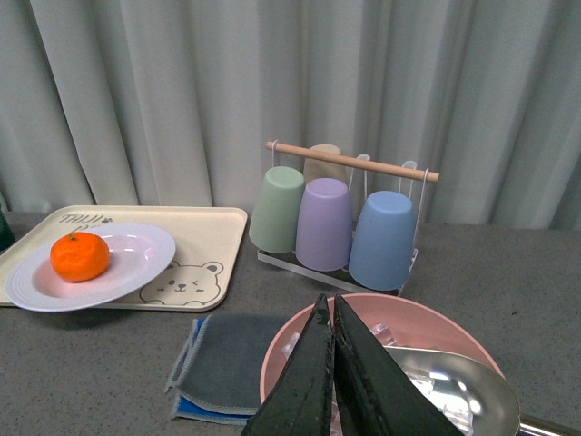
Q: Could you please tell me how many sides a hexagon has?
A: A hexagon has six sides.
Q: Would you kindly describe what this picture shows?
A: A dark gripper reaches over a grey tabletop that holds a tray with a plate and fruit, a rack of cups, a folded cloth and a pink bowl with a shiny metal item in it, with a pale curtain behind.
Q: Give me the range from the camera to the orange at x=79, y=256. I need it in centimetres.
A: 50.9 centimeters.
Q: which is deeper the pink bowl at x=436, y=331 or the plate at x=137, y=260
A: The plate.
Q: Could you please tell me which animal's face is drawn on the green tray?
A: A bear, but the tray is cream.
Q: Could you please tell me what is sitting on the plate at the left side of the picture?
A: It is a round, orange-coloured fruit that looks like an orange.
